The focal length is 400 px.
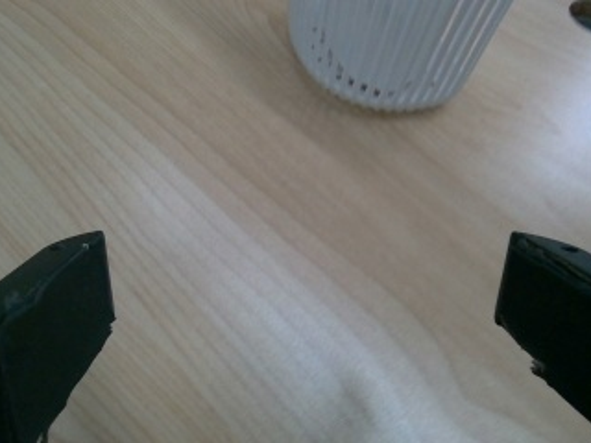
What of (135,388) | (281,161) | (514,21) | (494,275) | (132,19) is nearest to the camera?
(135,388)

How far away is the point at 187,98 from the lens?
22.5 cm

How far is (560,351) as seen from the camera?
7.8 cm

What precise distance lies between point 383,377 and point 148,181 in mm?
138

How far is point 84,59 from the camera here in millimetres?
234

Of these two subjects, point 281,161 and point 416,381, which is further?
point 281,161

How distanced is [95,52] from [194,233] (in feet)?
0.476

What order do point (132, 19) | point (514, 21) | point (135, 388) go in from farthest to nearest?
point (514, 21), point (132, 19), point (135, 388)

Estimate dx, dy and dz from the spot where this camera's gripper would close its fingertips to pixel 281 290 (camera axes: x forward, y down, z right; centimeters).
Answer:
(6.0, 2.3, -0.7)

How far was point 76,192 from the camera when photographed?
187 mm

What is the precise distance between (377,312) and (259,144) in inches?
4.08

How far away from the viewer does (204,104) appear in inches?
8.80

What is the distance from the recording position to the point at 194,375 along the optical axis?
15.2cm

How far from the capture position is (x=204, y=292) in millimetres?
169

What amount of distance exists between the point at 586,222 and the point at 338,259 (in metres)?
0.127

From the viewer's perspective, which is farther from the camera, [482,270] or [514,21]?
[514,21]

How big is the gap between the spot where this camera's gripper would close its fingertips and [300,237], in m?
0.074

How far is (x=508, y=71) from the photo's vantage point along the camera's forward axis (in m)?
0.260

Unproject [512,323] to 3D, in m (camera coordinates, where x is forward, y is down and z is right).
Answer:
(0.090, 0.022, 0.047)

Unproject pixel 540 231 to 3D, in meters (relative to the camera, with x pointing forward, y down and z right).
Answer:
(0.202, 0.005, 0.118)

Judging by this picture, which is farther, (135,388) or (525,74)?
(525,74)

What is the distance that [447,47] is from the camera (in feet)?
0.640

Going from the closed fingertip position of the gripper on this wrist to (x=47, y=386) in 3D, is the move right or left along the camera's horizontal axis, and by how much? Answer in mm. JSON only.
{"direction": "left", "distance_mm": 42}

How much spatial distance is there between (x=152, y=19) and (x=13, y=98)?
0.101 metres

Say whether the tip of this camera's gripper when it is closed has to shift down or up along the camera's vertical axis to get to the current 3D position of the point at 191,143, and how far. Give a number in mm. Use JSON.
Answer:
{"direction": "up", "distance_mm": 48}

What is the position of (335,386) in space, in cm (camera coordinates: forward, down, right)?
(15.6, 6.4, 1.5)

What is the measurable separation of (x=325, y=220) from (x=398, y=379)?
2.95 inches
